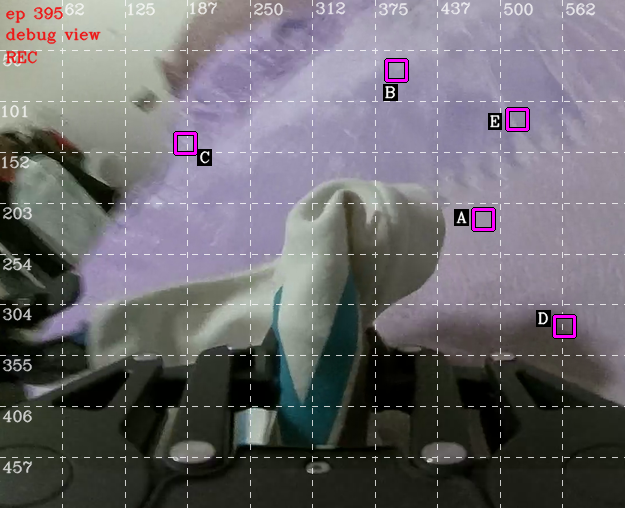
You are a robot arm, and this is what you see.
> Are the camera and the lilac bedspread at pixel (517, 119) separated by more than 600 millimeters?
no
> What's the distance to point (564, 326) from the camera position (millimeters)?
roughly 151 millimeters
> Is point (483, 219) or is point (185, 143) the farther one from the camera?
point (185, 143)
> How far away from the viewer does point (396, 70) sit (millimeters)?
roughly 541 millimeters
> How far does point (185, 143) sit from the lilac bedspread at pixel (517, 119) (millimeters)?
roughly 1463 millimeters
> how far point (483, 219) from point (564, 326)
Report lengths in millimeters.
roughly 92 millimeters
